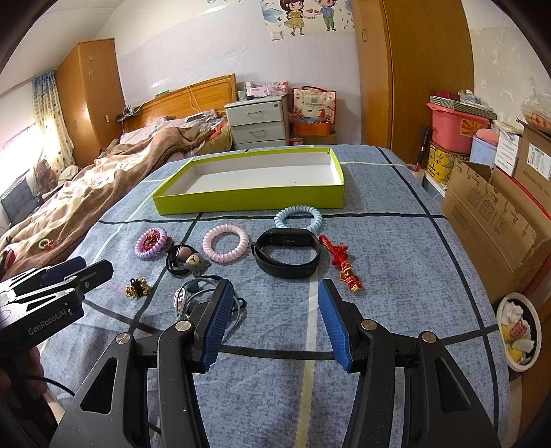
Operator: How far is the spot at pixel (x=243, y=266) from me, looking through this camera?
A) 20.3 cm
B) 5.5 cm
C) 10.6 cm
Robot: A)
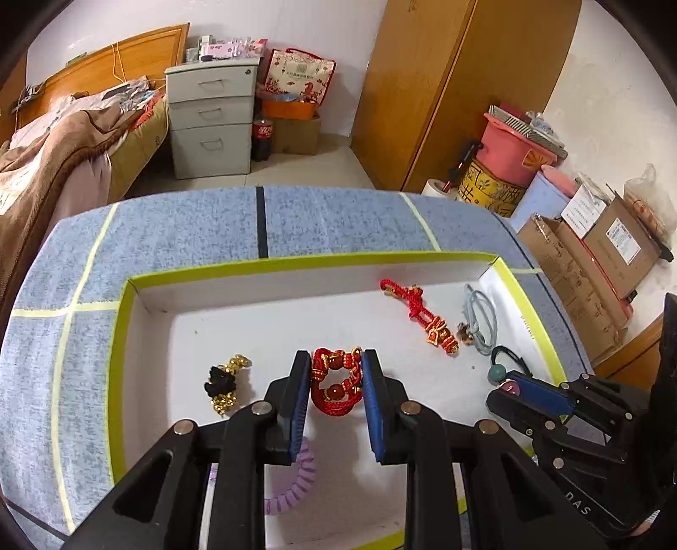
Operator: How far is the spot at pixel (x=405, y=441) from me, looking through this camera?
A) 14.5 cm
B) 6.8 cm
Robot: B)
